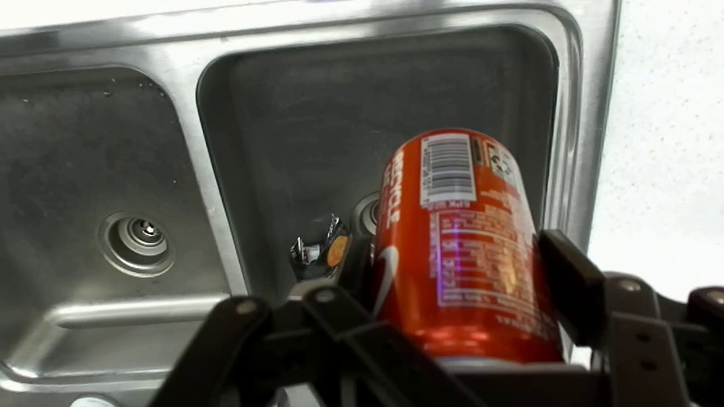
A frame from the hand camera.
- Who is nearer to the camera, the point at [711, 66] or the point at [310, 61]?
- The point at [711, 66].
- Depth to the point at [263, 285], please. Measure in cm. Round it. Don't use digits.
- Sixty-six centimetres.
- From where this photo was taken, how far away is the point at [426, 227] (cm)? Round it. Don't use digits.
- Fourteen centimetres.
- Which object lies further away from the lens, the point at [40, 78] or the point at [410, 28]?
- The point at [40, 78].
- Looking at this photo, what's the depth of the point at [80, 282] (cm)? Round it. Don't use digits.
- Seventy-six centimetres.
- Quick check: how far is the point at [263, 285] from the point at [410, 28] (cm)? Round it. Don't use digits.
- Thirty-eight centimetres.
